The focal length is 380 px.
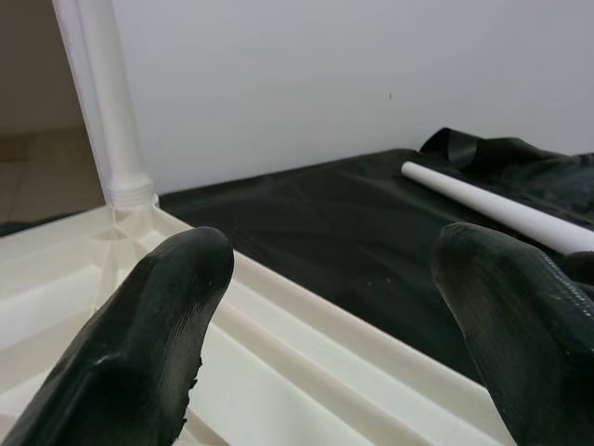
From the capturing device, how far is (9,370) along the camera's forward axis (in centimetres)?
24.1

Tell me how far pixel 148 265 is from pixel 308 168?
0.589 m

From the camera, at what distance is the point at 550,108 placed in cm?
82.0

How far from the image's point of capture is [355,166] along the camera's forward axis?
66.5 centimetres

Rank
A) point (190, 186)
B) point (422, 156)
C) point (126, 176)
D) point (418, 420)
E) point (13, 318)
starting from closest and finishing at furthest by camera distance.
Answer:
1. point (418, 420)
2. point (13, 318)
3. point (126, 176)
4. point (190, 186)
5. point (422, 156)

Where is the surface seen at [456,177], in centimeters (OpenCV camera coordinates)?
(27.7, -8.8, 66.9)

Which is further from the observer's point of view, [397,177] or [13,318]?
[397,177]

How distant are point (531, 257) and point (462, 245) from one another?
0.055 ft

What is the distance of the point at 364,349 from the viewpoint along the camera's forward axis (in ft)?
0.806

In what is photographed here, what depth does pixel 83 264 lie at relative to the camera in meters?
0.322

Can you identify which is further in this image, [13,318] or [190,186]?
[190,186]

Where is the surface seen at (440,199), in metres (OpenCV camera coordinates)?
(0.208, -0.040, 0.561)

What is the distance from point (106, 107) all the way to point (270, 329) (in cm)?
25.8

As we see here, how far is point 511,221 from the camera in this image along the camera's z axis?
470 millimetres

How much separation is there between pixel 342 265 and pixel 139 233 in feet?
0.674

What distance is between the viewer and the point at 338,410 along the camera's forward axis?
219mm

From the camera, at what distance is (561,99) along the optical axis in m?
0.822

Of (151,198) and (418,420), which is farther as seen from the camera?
(151,198)

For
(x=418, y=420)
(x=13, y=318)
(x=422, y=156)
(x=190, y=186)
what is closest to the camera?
(x=418, y=420)

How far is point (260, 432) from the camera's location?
20.8 cm

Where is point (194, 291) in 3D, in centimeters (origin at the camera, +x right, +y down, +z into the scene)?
(-2.2, 1.3, 7.5)

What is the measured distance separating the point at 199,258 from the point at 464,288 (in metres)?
0.060

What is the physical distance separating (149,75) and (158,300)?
495 mm
